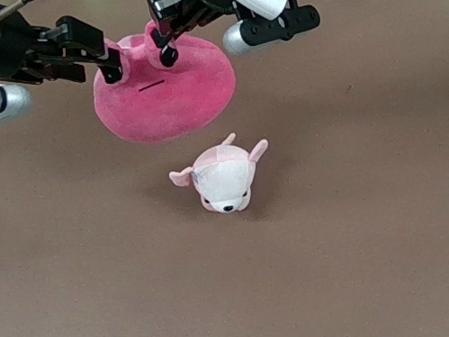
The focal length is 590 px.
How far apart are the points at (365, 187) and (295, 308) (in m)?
0.262
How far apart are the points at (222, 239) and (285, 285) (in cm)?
14.3
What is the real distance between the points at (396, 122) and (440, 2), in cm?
30.3
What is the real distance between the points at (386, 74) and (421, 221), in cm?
31.1
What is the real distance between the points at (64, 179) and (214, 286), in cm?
36.1
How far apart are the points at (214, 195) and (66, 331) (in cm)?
36.9
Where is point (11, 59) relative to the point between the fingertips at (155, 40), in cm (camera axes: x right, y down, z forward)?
-11.4, 4.5, -12.5
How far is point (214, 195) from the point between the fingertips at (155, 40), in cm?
32.8
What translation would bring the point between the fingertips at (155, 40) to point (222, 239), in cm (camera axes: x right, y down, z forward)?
4.4, 28.3, 39.4
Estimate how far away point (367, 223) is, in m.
1.099
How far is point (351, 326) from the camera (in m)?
1.033
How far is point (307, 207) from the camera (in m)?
1.110
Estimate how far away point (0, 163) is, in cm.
115.6
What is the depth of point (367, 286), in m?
1.060
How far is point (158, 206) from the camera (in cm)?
112.0
